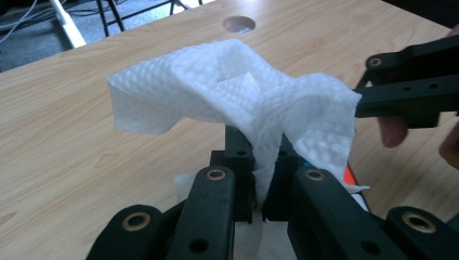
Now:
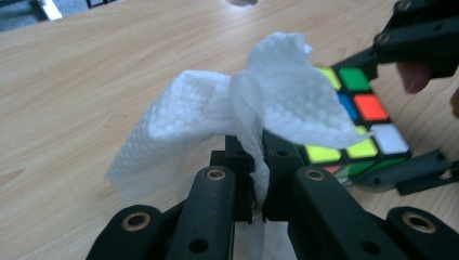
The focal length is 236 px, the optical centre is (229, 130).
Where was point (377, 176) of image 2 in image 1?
moved
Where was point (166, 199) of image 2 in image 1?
hidden
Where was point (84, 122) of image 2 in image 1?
[77, 162]
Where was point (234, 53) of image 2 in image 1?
hidden
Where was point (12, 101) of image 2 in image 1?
[13, 140]
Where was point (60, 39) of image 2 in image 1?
[62, 74]
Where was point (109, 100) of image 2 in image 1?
[103, 137]
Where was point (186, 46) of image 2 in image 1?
hidden
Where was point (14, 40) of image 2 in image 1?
[21, 77]
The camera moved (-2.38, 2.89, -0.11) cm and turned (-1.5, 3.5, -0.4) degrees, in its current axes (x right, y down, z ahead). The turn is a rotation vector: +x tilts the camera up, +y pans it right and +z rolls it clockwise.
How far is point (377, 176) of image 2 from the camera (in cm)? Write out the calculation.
In image 1: it moved, so can't triangulate
Depth by eye ≈ 10.9 cm
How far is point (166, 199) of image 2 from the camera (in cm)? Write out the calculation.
In image 1: hidden, so can't triangulate
Depth by eye ≈ 16.9 cm
